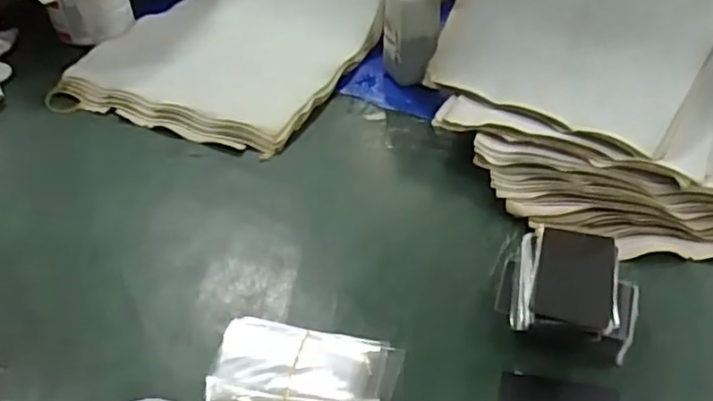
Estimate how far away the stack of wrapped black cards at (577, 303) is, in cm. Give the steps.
Edges: (501, 270), (637, 315)
Physical span ~ 10.8 cm
Span in pixels = sqrt((637 - 501)**2 + (315 - 270)**2) = 143 px
Focal length ~ 640 px
Distance = focal length * physical span / span in pixels = 640 * 10.8 / 143 = 48.3 cm
